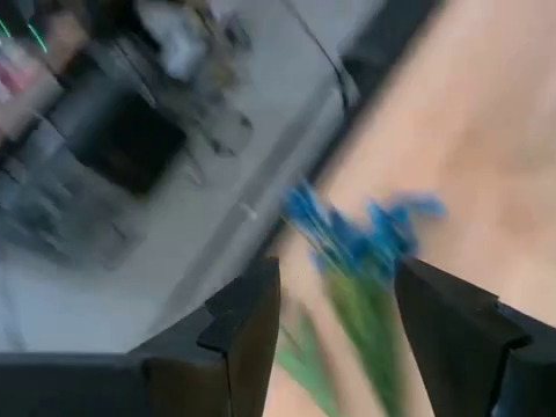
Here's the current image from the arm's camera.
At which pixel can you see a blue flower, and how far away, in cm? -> column 363, row 236, 31 cm
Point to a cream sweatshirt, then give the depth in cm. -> not found
